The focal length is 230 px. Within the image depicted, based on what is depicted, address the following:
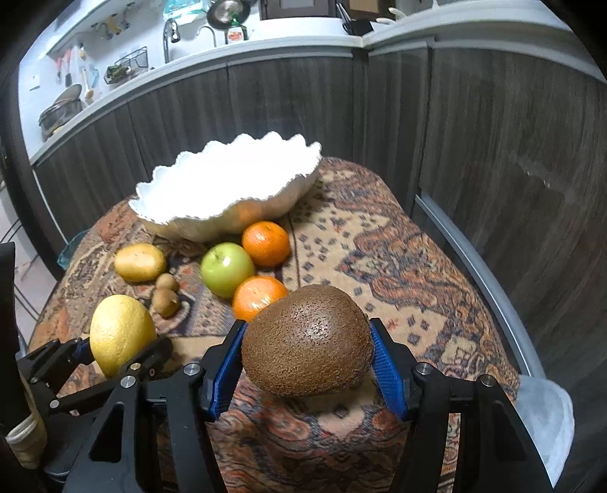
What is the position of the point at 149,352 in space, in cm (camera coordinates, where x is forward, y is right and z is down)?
(11.5, -9.9, 5.7)

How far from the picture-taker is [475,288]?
301mm

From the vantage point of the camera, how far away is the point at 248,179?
1.248 feet

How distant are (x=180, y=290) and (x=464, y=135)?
44.2 centimetres

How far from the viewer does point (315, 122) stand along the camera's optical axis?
0.687 m

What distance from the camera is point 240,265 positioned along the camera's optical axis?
7.46 inches

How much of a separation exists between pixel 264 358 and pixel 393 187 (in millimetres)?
594

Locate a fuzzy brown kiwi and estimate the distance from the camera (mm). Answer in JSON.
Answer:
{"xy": [307, 341], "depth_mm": 83}

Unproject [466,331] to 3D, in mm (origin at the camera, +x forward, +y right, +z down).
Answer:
(159, 134, 59)

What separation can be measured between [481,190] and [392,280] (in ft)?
0.723

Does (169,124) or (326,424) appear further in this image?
(169,124)

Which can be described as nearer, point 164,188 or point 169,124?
point 164,188

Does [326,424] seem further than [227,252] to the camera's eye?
No

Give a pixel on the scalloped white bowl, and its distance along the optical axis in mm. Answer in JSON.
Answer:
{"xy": [228, 189], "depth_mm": 368}

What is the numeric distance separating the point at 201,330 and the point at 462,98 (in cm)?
45.7

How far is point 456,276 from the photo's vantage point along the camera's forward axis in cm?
20.7

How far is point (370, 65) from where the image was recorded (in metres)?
0.508

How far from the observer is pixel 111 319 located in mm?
110

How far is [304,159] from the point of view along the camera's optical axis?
33.5 cm
